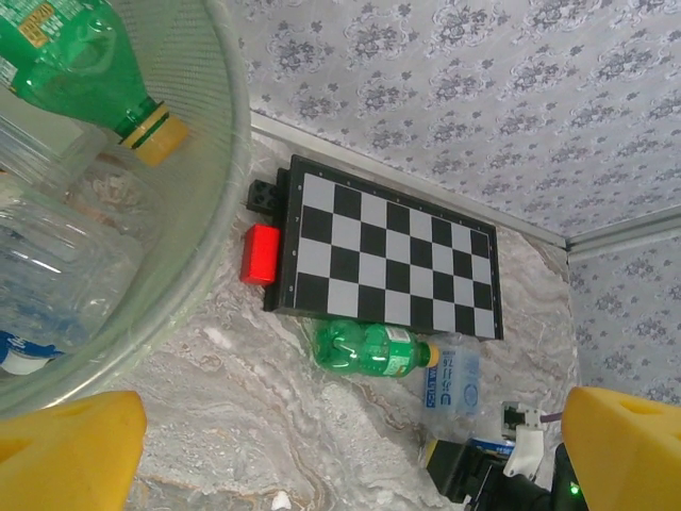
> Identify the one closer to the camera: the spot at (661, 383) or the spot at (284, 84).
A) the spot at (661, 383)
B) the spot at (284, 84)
B
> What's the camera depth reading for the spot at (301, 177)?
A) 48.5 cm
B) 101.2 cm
A
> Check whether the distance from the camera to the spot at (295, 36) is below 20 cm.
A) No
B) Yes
A
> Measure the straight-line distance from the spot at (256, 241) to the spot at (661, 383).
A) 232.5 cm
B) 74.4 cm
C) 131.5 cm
B
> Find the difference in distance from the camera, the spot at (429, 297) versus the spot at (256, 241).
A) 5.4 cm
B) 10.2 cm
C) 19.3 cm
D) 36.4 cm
B
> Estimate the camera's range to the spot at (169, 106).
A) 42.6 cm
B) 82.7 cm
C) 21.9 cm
C
